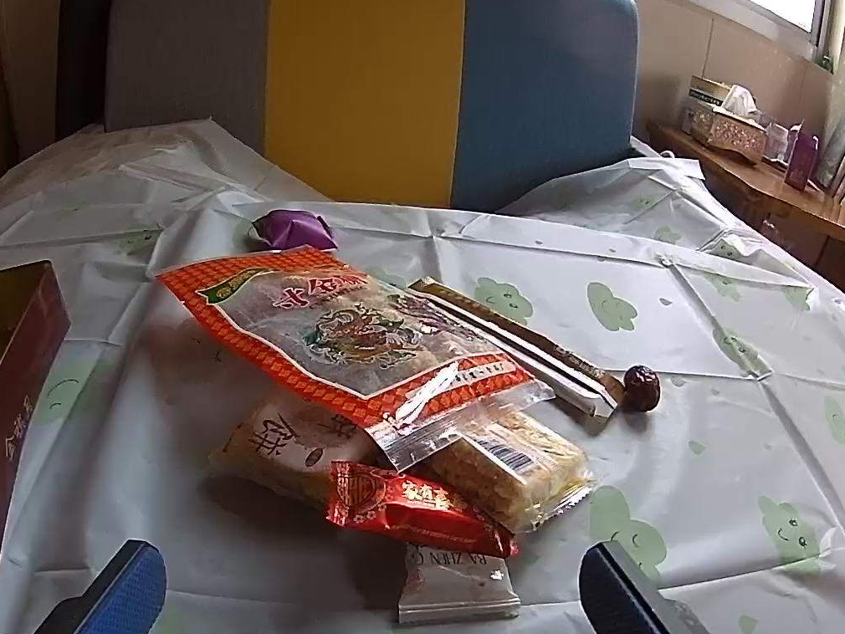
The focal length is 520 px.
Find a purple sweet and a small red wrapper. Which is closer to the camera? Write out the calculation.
Purple sweet: at (283, 229), depth ≈ 39.4 cm
Small red wrapper: at (408, 508), depth ≈ 19.9 cm
Comparison: 19.9 < 39.4
Closer: small red wrapper
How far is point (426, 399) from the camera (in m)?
0.219
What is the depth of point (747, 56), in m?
0.940
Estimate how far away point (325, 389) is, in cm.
22.5
